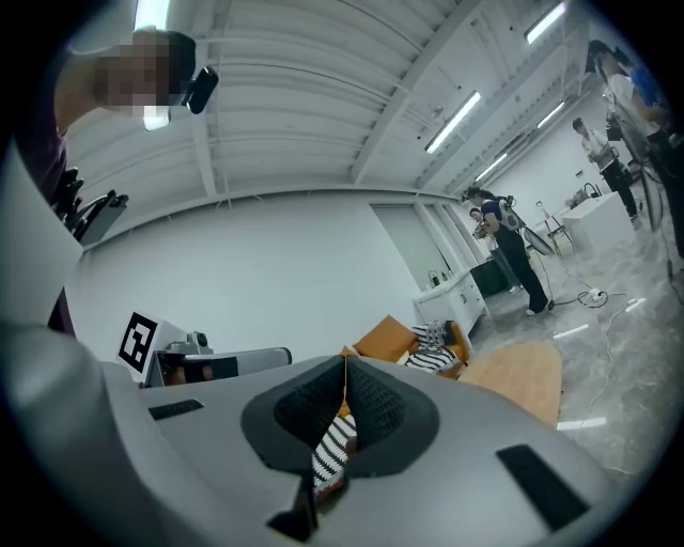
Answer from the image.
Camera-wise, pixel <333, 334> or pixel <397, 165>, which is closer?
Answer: Pixel <333, 334>
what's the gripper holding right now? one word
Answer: Nothing
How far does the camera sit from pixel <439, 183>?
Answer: 390 centimeters
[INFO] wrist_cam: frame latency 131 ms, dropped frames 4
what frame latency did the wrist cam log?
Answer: 131 ms
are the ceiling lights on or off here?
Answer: The ceiling lights are on.
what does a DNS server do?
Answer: It translates domain names into IP addresses.
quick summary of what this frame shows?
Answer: A fisheye view past a grey gripper with black fingers into a bright white room, with orange seating, striped fabric, a wooden tabletop and several people standing around.
